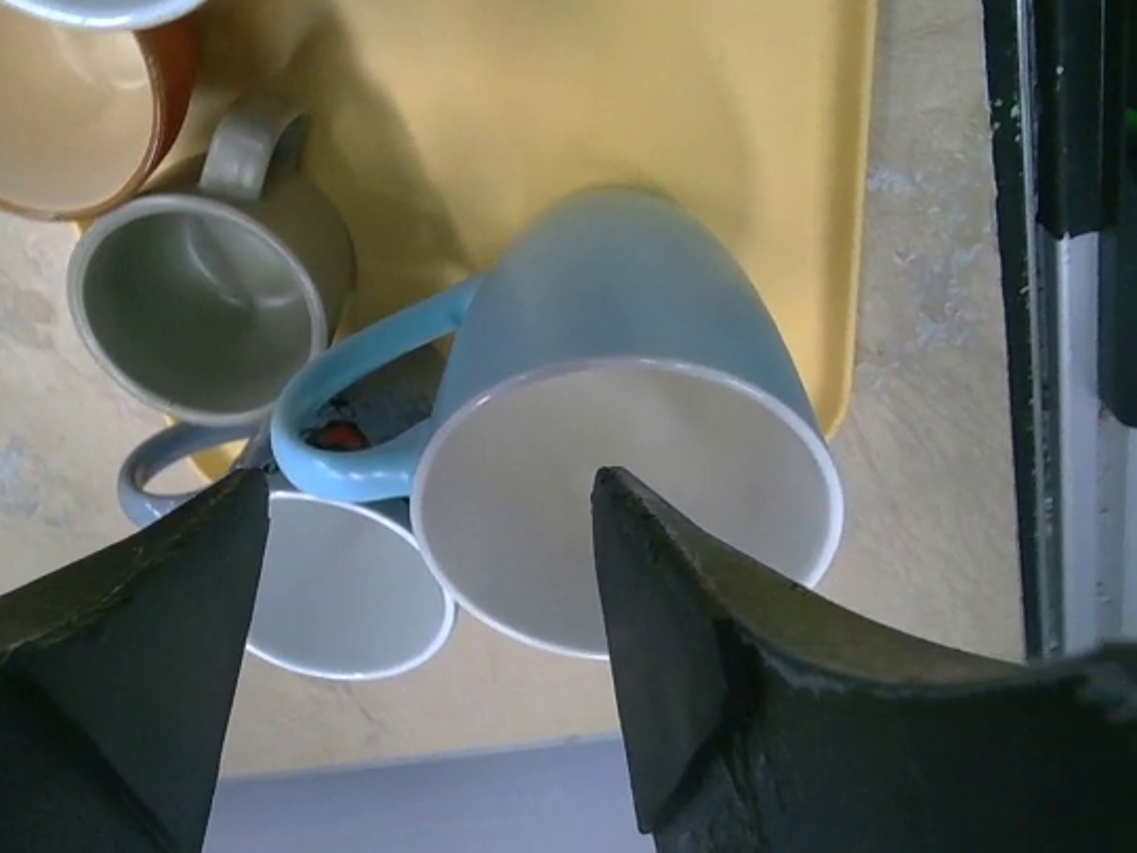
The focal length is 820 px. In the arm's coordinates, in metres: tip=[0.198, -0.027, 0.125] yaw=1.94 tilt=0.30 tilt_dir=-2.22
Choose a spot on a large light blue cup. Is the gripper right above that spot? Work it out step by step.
Large light blue cup: at (616, 343)
Where the gripper would land: (441, 451)
Error right in the picture ~ 0.031 m
Error up in the picture ~ 0.027 m
Picture right, in the arm's axes = (cos(yaw), sin(yaw)) = (cos(1.94), sin(1.94)) = (-0.361, 0.933)
Picture up, in the arm's axes = (-sin(yaw), cos(yaw)) = (-0.933, -0.361)
Move = error right * picture right + error up * picture up = 0.031 * (-0.361, 0.933) + 0.027 * (-0.933, -0.361) = (-0.036, 0.019) m
Goal = tip + move = (0.198, -0.027) + (-0.036, 0.019) = (0.162, -0.008) m
Length of the move = sqrt((-0.036)**2 + 0.019**2) = 0.041 m
Lined up (within 0.02 m)? 0.041 >= 0.02, so no
